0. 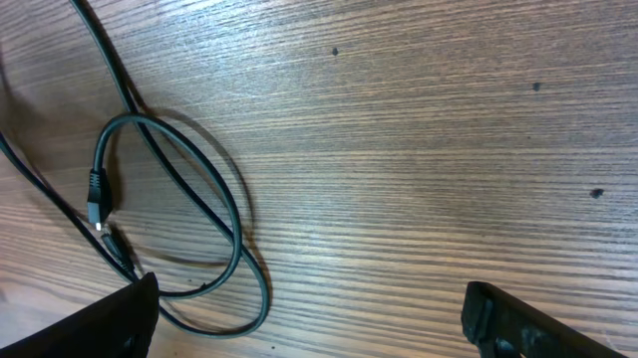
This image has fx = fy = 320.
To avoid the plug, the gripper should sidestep right.
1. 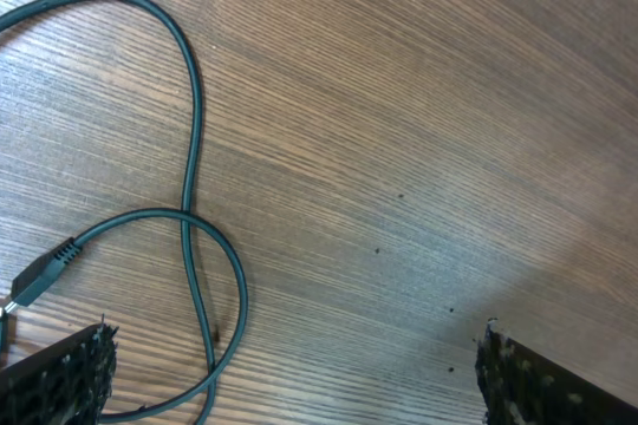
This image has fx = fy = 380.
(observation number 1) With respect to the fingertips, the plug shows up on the left side of the frame.
